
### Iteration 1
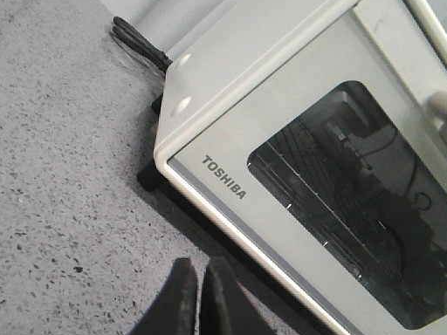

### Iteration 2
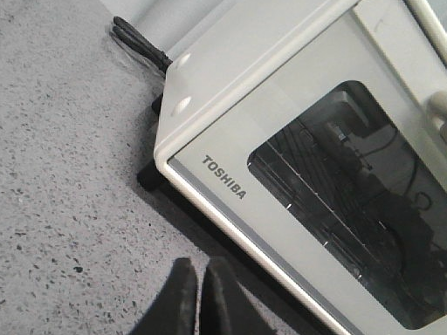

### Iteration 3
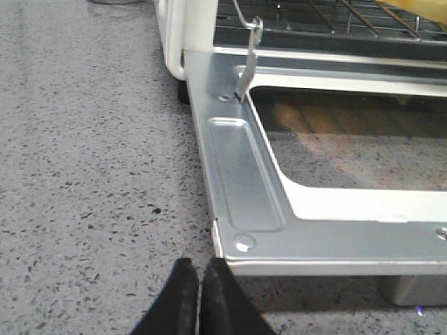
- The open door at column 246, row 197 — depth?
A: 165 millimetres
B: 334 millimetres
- A
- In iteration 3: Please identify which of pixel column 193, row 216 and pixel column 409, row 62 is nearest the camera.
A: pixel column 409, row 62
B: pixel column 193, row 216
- B
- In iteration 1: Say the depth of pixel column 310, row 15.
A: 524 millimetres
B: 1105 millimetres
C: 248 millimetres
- C
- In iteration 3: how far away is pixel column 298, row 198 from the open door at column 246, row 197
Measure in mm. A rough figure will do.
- 22 millimetres
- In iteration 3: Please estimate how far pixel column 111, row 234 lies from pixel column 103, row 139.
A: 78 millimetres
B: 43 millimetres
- A
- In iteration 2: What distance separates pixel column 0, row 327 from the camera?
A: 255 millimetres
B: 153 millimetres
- B
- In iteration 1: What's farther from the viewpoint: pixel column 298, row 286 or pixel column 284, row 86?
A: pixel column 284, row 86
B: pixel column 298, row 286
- B
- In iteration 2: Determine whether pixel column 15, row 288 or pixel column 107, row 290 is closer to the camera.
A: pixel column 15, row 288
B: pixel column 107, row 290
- A
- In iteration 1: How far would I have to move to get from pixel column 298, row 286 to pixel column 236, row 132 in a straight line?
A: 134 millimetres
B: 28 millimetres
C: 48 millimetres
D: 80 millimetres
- A
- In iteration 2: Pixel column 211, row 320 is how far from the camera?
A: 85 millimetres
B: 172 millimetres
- A
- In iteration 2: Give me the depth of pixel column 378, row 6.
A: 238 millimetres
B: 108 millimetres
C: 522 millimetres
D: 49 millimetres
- A
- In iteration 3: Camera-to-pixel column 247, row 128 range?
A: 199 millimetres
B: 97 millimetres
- A
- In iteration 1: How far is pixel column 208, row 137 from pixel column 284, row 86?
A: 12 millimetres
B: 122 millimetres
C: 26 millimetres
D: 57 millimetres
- D
